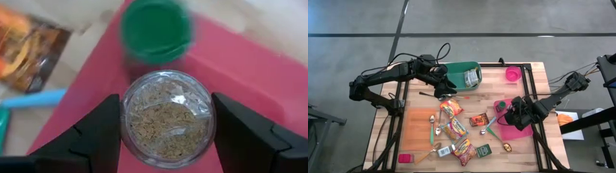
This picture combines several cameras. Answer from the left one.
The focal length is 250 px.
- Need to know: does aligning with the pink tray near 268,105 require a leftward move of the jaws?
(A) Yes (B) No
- (B) No
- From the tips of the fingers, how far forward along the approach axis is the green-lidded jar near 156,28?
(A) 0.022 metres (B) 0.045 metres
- (B) 0.045 metres
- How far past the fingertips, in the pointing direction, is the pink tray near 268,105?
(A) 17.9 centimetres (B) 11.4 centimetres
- (B) 11.4 centimetres
